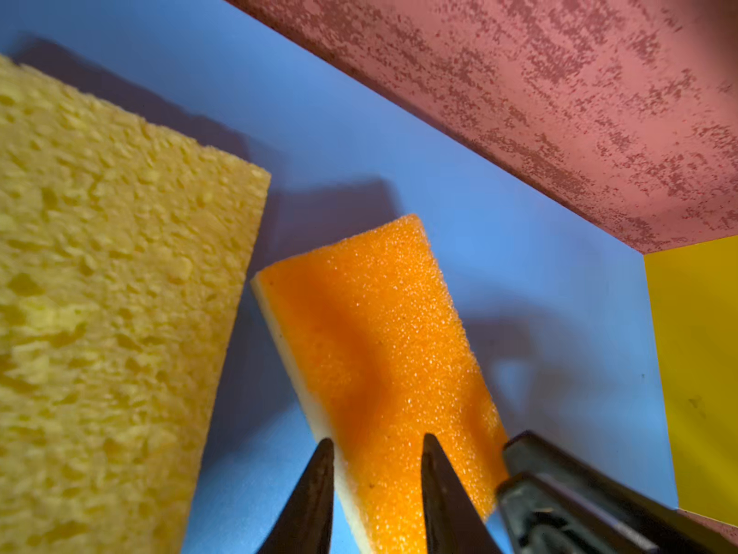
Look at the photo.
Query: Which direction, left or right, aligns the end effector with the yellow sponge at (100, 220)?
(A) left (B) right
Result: A
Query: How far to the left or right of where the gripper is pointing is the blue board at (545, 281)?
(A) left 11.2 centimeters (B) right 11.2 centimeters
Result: B
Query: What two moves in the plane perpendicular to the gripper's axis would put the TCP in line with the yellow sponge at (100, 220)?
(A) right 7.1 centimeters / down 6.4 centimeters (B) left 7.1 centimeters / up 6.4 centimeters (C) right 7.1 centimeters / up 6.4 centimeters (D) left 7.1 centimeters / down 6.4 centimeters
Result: B
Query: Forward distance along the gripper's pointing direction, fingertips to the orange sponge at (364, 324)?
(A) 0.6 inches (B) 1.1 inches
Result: B
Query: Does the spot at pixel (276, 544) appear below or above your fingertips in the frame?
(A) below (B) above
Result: A
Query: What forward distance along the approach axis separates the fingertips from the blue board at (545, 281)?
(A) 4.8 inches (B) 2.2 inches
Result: A
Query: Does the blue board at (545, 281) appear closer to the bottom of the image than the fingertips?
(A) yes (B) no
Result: B
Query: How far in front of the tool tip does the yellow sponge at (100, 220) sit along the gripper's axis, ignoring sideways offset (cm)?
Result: 1.5 centimeters
